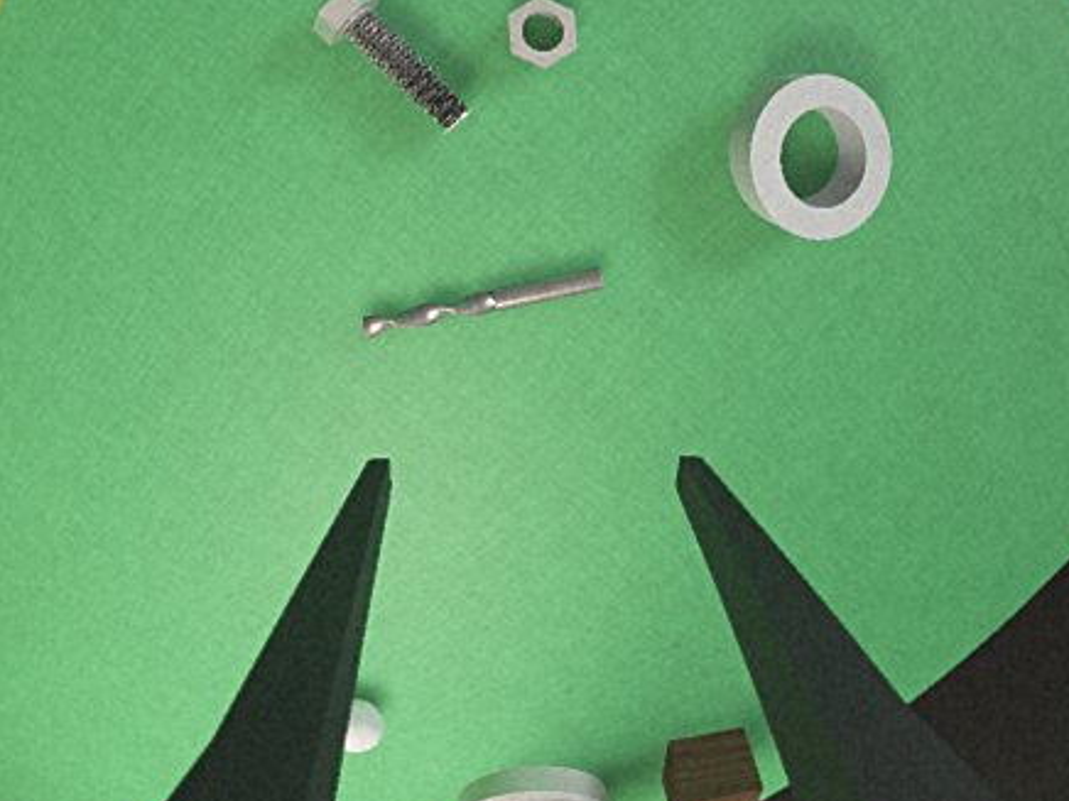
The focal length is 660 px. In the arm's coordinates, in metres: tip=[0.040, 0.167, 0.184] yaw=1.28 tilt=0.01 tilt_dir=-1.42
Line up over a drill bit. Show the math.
Drill bit: at (491, 300)
Where the gripper would land: (511, 287)
Gap right in the image ≈ -0.006 m
Gap up in the image ≈ -0.004 m
Image right, in the arm's axes = (cos(yaw), sin(yaw)) = (cos(1.28), sin(1.28)) = (0.287, 0.958)
Image up, in the arm's axes = (-sin(yaw), cos(yaw)) = (-0.958, 0.287)
Move = gap right × image right + gap up × image up = -0.006 × (0.287, 0.958) + (-0.004) × (-0.958, 0.287) = (0.002, -0.007) m
New position = tip + move = (0.040, 0.167) + (0.002, -0.007) = (0.042, 0.160) m
Distance to move = √(0.002² + (-0.007)²) = 0.007 m
Lined up already (within 0.02 m)? 0.007 < 0.02, so yes
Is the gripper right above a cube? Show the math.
Cube: at (709, 782)
Where the gripper would land: (511, 287)
Gap right in the image ≈ 0.109 m
Gap up in the image ≈ -0.250 m
Image right, in the arm's axes = (cos(yaw), sin(yaw)) = (cos(1.28), sin(1.28)) = (0.287, 0.958)
Image up, in the arm's axes = (-sin(yaw), cos(yaw)) = (-0.958, 0.287)
Move = gap right × image right + gap up × image up = 0.109 × (0.287, 0.958) + (-0.250) × (-0.958, 0.287) = (0.271, 0.033) m
New position = tip + move = (0.040, 0.167) + (0.271, 0.033) = (0.311, 0.200) m
Distance to move = √(0.271² + 0.033²) = 0.273 m
Lined up (within 0.02 m)? 0.273 ≥ 0.02, so no
